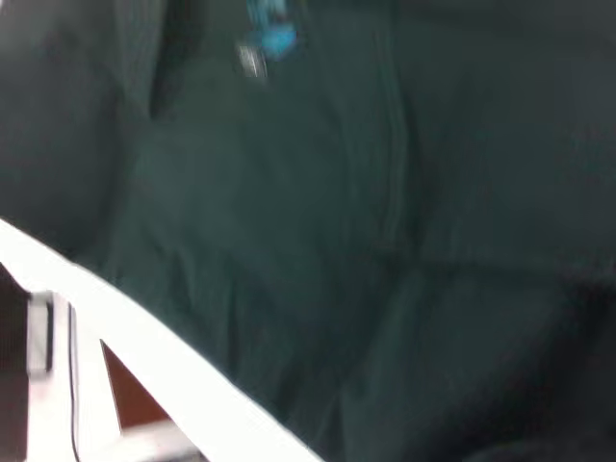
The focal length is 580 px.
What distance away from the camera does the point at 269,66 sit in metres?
0.302

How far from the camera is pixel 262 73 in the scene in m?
0.306

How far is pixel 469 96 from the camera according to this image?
0.237 metres

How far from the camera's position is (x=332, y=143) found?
278mm

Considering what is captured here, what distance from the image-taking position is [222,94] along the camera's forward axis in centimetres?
32.5

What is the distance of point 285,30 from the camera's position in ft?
0.969

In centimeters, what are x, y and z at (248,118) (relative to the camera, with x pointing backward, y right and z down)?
(-30.9, -3.5, -6.0)

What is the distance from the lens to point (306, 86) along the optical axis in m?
0.289

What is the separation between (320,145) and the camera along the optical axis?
282mm

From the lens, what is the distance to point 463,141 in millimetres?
240
